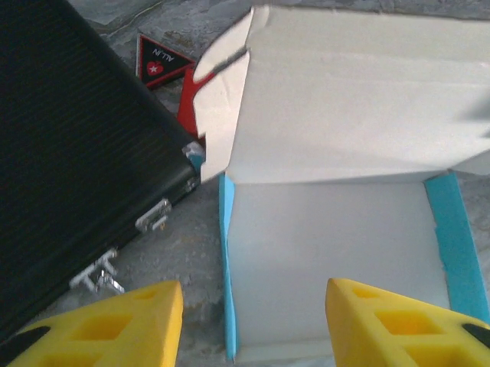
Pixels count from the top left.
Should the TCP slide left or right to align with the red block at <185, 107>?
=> To reach the red block at <185, 107>, the hand has to go left.
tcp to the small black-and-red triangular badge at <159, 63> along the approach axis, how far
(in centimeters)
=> The small black-and-red triangular badge at <159, 63> lies ahead of the gripper tips, along the gripper axis, by 22.8 cm.
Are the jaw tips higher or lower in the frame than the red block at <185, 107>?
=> In the frame, the jaw tips appear lower than the red block at <185, 107>.
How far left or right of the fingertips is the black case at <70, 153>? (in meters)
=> The side offset from the fingertips to the black case at <70, 153> works out to 0.112 m left.
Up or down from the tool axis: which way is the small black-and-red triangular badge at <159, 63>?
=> In the end effector's frame, the vertical direction toward the small black-and-red triangular badge at <159, 63> is up.
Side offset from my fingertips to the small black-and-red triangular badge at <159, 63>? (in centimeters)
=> The arm's lateral step to align the jaws with the small black-and-red triangular badge at <159, 63> is 8.6 cm left.
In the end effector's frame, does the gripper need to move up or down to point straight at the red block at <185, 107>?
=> In gripper coordinates, the vertical direction toward the red block at <185, 107> is up.
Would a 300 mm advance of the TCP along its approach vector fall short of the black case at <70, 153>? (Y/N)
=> N
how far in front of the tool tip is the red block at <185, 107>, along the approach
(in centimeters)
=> The along-axis distance from the fingertips to the red block at <185, 107> works out to 17.6 cm.
